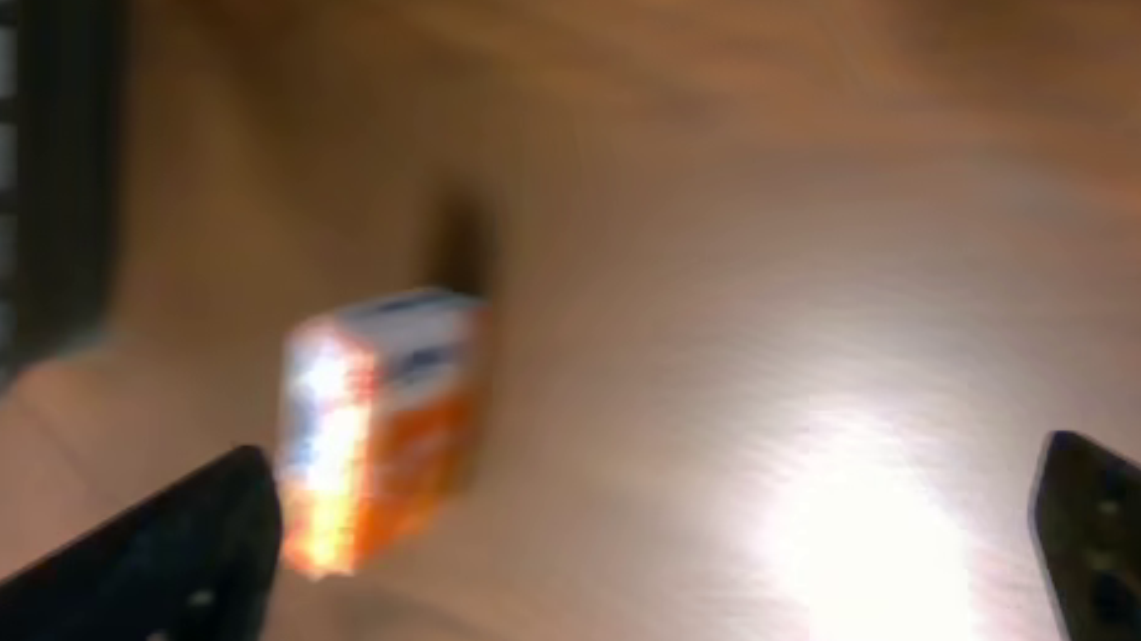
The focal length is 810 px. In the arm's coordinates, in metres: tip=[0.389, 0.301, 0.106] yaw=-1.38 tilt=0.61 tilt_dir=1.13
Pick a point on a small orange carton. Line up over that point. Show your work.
Small orange carton: pixel (379, 387)
Where the gripper would land: (879, 332)
Offset right in the picture ~ -0.123 m
Offset up in the picture ~ -0.021 m
Picture right, in the arm's axes = (cos(yaw), sin(yaw)) = (cos(-1.38), sin(-1.38)) = (0.190, -0.982)
Picture up, in the arm's axes = (-sin(yaw), cos(yaw)) = (0.982, 0.190)
Move = offset right * picture right + offset up * picture up = -0.123 * (0.190, -0.982) + (-0.021) * (0.982, 0.190) = (-0.044, 0.117) m
Target = tip + move = (0.389, 0.301) + (-0.044, 0.117) = (0.345, 0.418) m
Length of the move = sqrt((-0.044)**2 + 0.117**2) = 0.125 m
Lined up already (within 0.02 m)? 0.125 >= 0.02, so no
